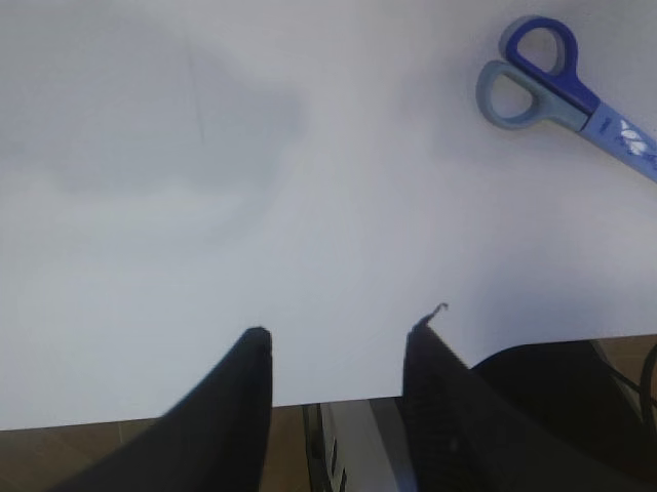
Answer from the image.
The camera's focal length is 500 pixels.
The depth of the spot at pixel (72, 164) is 24.2 cm.
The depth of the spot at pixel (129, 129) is 24.1 cm.
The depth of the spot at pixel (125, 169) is 24.4 cm.
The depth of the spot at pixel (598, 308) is 27.9 cm.
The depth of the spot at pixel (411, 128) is 25.1 cm.
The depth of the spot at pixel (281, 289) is 26.3 cm.
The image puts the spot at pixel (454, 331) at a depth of 27.6 cm.
